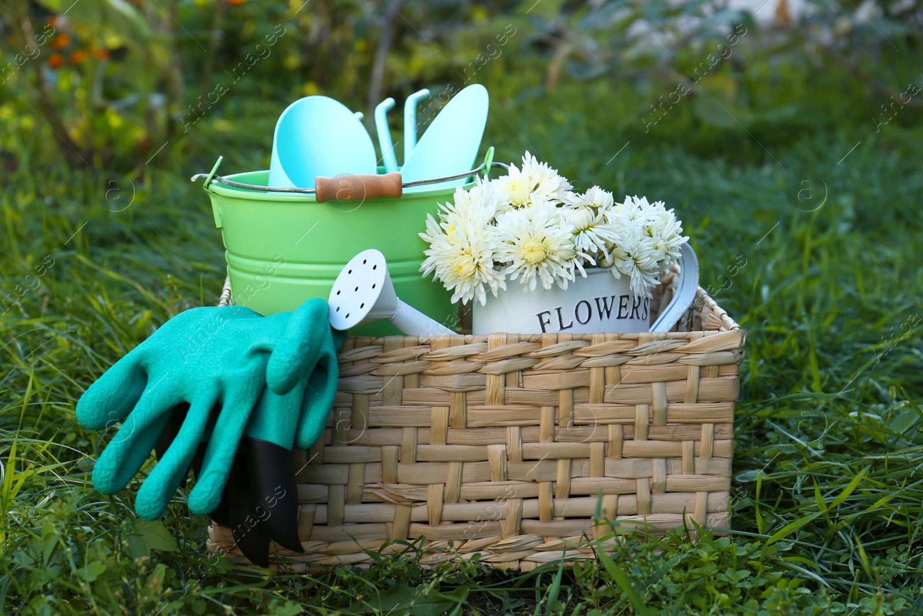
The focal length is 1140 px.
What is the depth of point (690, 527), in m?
0.794
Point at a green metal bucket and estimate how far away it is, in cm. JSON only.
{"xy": [322, 246], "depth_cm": 80.8}
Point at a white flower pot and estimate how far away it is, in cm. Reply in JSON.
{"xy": [584, 305], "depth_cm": 80.4}
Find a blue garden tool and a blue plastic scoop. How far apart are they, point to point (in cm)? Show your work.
Blue garden tool: at (450, 140), depth ≈ 90.4 cm
Blue plastic scoop: at (318, 143), depth ≈ 91.1 cm
Gap in the image plane ≈ 10.5 cm
Depth gap = 91.1 − 90.4 = 0.7 cm
Total distance = √(gap in the image plane² + depth gap²) = √(10.5² + 0.7²) = 10.5 cm
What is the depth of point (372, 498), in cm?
78.3
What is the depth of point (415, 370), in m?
0.761
